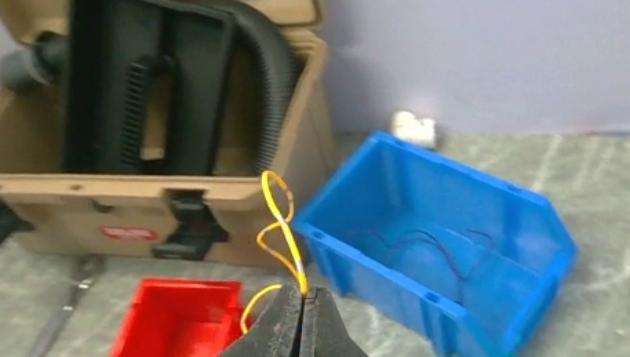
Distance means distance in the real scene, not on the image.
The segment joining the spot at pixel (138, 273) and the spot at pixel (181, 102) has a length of 8.9 in.
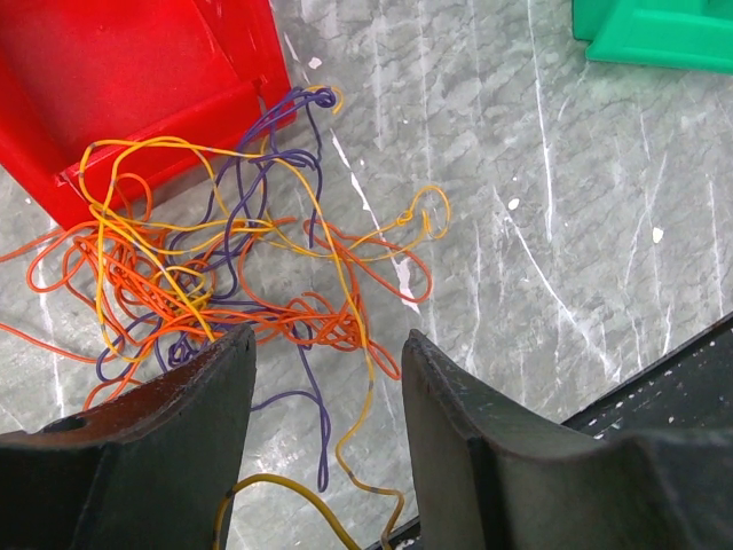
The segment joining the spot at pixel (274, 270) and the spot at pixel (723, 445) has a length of 9.5 in.
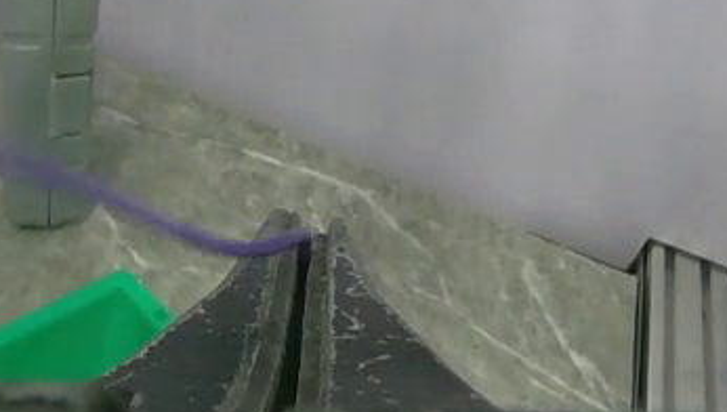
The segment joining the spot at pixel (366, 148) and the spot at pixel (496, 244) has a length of 5.5 in.
